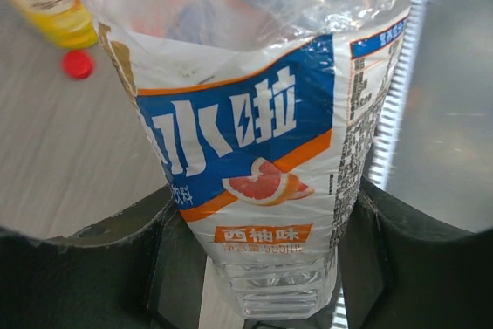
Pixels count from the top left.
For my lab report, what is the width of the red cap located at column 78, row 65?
3.2 centimeters.
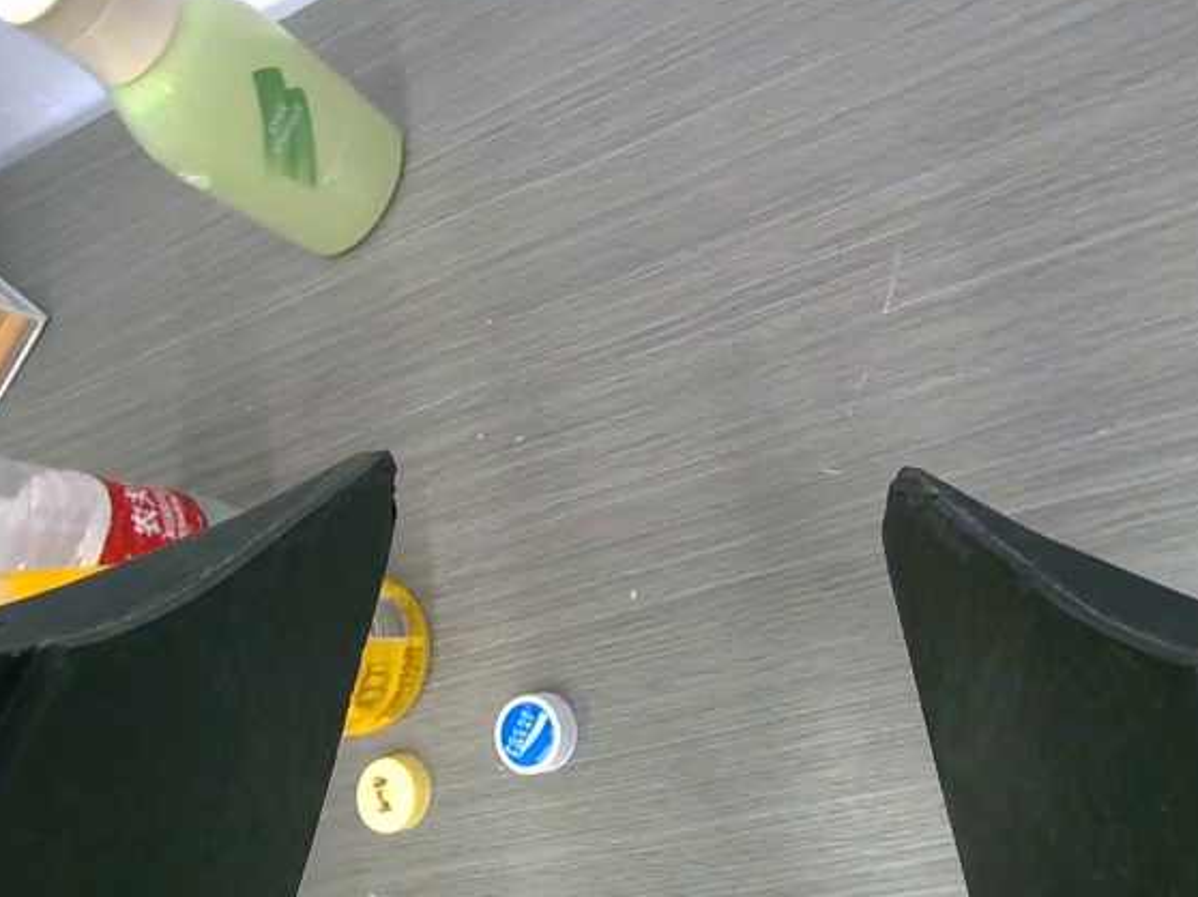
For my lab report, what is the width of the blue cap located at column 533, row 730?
3.4 centimeters.
